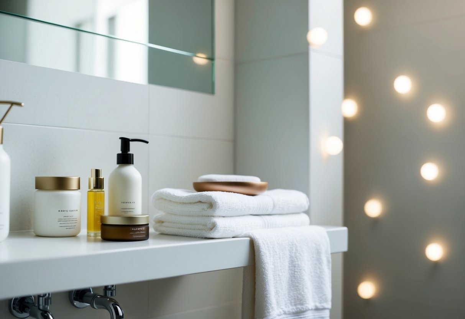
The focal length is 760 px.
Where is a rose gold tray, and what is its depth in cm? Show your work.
Location: (232, 186)
Endpoints: (194, 185), (267, 187)
Size in the image = √((267 - 194)² + (187 - 185)²) = 73 px
True size ≈ 13.8 cm
Distance = focal length × true size / size in the image = 760 × 13.8 / 73 = 143.7 cm
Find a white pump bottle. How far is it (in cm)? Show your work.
Location: (125, 183)
Endpoints: (124, 214), (127, 138)
Size in the image = √((127 - 124)² + (214 - 138)²) = 76 px
True size ≈ 13.6 cm
Distance = focal length × true size / size in the image = 760 × 13.6 / 76 = 136.0 cm
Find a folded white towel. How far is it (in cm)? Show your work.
Location: (228, 202)
Endpoints: (151, 202), (308, 203)
Size in the image = √((308 - 151)² + (203 - 202)²) = 157 px
True size ≈ 28.7 cm
Distance = focal length × true size / size in the image = 760 × 28.7 / 157 = 138.9 cm
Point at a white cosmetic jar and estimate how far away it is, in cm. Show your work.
Location: (57, 206)
Endpoints: (56, 236), (58, 176)
Size in the image = √((58 - 56)² + (236 - 176)²) = 60 px
True size ≈ 10.4 cm
Distance = focal length × true size / size in the image = 760 × 10.4 / 60 = 131.7 cm
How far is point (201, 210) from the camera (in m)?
1.336
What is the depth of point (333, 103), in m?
1.691
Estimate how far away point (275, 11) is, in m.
1.697
